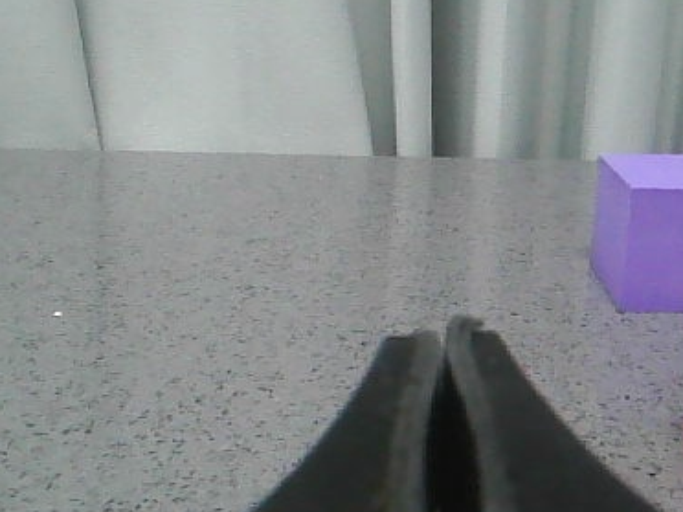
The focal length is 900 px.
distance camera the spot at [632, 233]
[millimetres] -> That's 390 mm.
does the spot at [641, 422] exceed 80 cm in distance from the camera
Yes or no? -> no
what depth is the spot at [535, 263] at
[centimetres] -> It's about 46 cm away.
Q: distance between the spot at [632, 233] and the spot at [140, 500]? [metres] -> Around 0.23 m.
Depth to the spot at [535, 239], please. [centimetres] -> It's roughly 49 cm from the lens.
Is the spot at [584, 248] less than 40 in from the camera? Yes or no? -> yes
